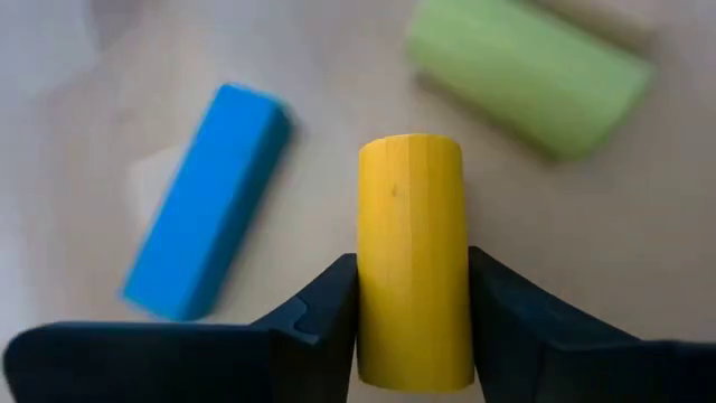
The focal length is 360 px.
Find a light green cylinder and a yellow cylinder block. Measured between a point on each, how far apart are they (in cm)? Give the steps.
Light green cylinder: pixel (526, 66), depth ≈ 9.4 cm
Yellow cylinder block: pixel (414, 326), depth ≈ 8.2 cm
Gap in the image plane ≈ 7.1 cm
Depth gap = 9.4 - 8.2 = 1.2 cm
Total distance = sqrt(gap in the image plane^2 + depth gap^2) = sqrt(7.1^2 + 1.2^2) = 7.2 cm
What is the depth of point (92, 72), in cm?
15.0
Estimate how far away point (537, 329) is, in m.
0.061
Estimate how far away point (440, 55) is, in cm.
10.3
